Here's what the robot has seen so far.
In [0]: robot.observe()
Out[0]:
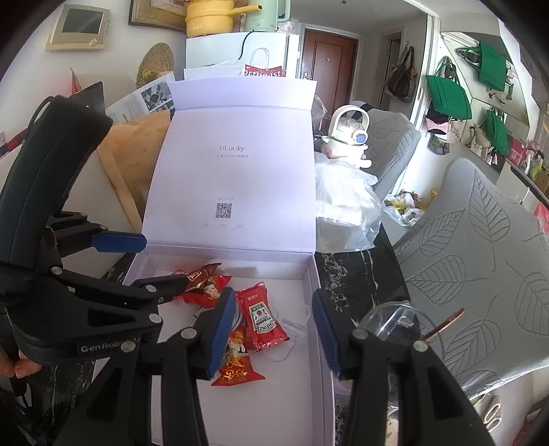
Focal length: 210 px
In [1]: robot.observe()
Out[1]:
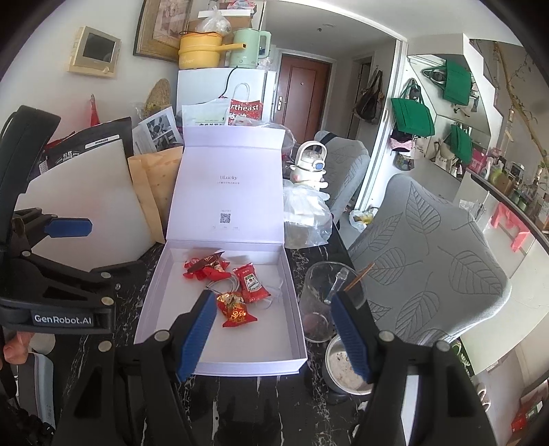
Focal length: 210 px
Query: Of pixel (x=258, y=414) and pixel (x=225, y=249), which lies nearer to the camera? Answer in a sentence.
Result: Depth-wise, of pixel (x=258, y=414) and pixel (x=225, y=249), the nearer is pixel (x=258, y=414).
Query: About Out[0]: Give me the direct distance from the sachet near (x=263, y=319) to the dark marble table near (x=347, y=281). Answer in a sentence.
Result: The estimated distance from the dark marble table near (x=347, y=281) to the sachet near (x=263, y=319) is 0.146 meters.
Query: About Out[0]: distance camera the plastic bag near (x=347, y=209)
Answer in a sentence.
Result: The camera is separated from the plastic bag near (x=347, y=209) by 0.257 meters.
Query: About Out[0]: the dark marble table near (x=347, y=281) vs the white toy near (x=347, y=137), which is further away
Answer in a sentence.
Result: Between the dark marble table near (x=347, y=281) and the white toy near (x=347, y=137), the one lying at greater depth is the white toy.
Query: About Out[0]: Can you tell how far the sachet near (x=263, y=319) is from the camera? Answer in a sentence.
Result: The distance from the camera to the sachet near (x=263, y=319) is 0.210 meters.
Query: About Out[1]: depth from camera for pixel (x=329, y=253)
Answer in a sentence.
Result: The range from the camera to pixel (x=329, y=253) is 0.486 meters.
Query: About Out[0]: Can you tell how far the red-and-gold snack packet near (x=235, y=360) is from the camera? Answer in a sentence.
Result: The camera is separated from the red-and-gold snack packet near (x=235, y=360) by 0.169 meters.
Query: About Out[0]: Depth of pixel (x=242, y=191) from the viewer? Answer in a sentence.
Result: The depth of pixel (x=242, y=191) is 0.254 meters.
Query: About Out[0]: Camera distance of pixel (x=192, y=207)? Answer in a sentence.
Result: From the look of it, pixel (x=192, y=207) is 0.248 meters from the camera.
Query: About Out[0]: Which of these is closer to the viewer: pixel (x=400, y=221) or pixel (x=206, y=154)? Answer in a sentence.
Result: Between pixel (x=400, y=221) and pixel (x=206, y=154), the one more in the foreground is pixel (x=206, y=154).
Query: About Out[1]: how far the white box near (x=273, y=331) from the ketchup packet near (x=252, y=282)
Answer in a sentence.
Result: Going straight from the white box near (x=273, y=331) to the ketchup packet near (x=252, y=282) covers 0.089 meters.
